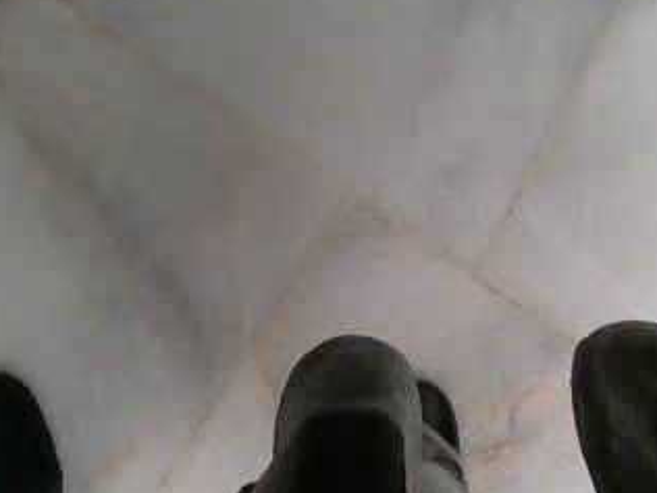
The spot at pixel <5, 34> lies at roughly 68.3 cm from the camera.
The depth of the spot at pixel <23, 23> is 68.2 cm.
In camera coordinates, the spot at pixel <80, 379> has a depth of 65.7 cm.
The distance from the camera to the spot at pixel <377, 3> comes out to 64.5 cm.
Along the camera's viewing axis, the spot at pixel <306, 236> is 64.1 cm out.
